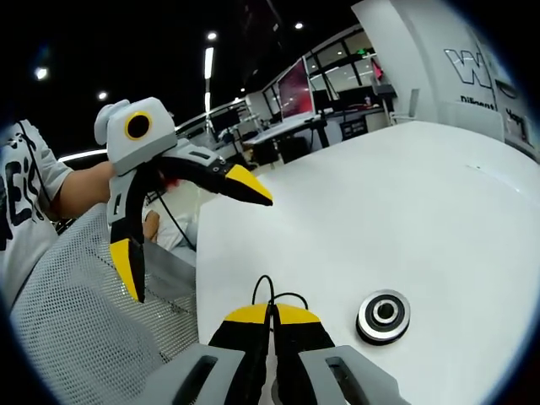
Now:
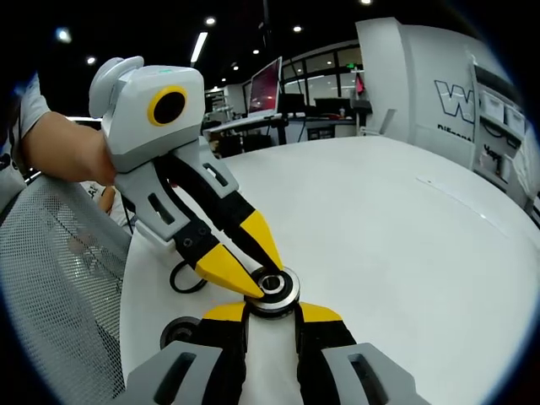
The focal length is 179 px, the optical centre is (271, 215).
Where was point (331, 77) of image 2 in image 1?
[345, 67]
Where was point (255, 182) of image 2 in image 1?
[319, 194]
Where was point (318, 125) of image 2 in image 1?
[349, 118]
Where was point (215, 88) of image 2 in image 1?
[236, 99]
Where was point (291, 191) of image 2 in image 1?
[361, 199]
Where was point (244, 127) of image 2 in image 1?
[284, 134]
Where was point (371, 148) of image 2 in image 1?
[414, 136]
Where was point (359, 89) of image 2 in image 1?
[377, 73]
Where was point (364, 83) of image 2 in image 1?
[380, 66]
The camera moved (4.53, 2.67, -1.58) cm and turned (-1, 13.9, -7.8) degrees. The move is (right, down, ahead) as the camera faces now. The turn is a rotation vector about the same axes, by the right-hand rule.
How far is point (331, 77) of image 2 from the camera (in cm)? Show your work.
Same point in image 1: (345, 67)
Lens distortion: too large to triangulate
Estimated depth ≈ 253.6 cm
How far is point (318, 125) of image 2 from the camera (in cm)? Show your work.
Same point in image 1: (349, 118)
Lens distortion: too large to triangulate
Estimated depth ≈ 171.1 cm
